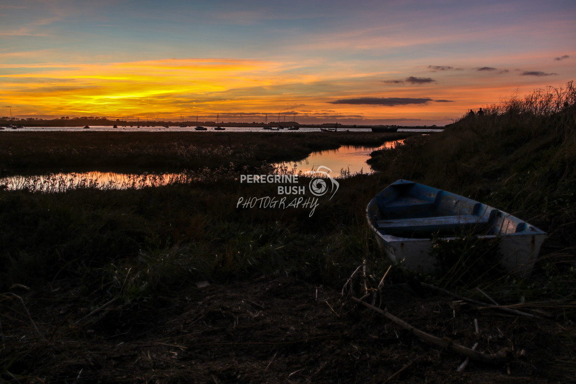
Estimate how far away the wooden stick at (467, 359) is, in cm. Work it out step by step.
Edge pixels: (478, 342), (457, 371)
True size ≈ 28.0 cm
Size in pixels = √((478 − 457)² + (371 − 342)²) = 36 px
Focal length ≈ 320 px
Distance = focal length × true size / size in pixels = 320 × 28.0 / 36 = 248.9 cm
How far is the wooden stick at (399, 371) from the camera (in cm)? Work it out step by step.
Edge pixels: (382, 383), (412, 362)
True size ≈ 28.9 cm
Size in pixels = √((412 − 382)² + (383 − 362)²) = 37 px
Distance = focal length × true size / size in pixels = 320 × 28.9 / 37 = 249.9 cm
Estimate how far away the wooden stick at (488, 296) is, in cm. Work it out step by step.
Edge pixels: (477, 287), (498, 305)
True size ≈ 29.5 cm
Size in pixels = √((498 − 477)² + (305 − 287)²) = 28 px
Distance = focal length × true size / size in pixels = 320 × 29.5 / 28 = 337.1 cm
